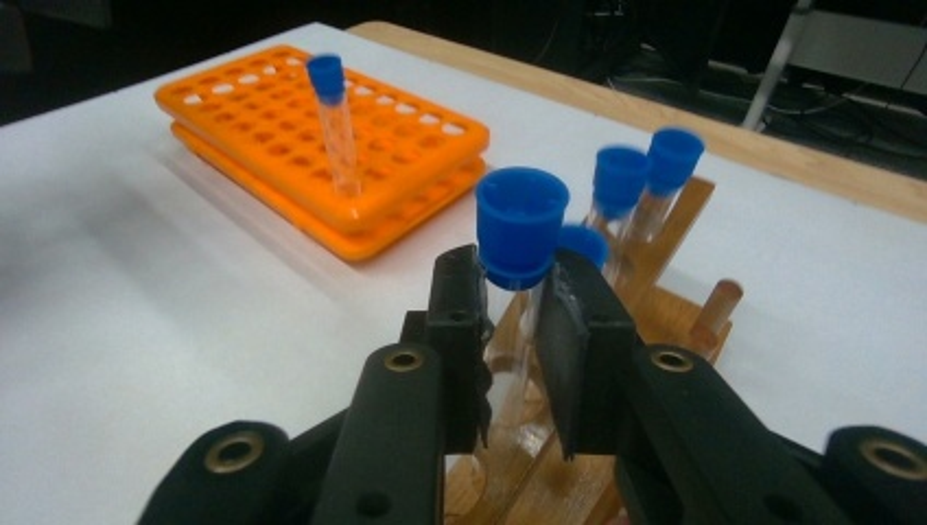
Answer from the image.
Input: How wide does the blue cap at x=523, y=195 measure, in centimeters?
Output: approximately 1.2 cm
Input: I need the length of the blue cap at x=523, y=195. (Unit: centimeters)
Output: approximately 2.0 cm
Input: closer one? the orange rack / the blue cap at x=523, y=195
Output: the blue cap
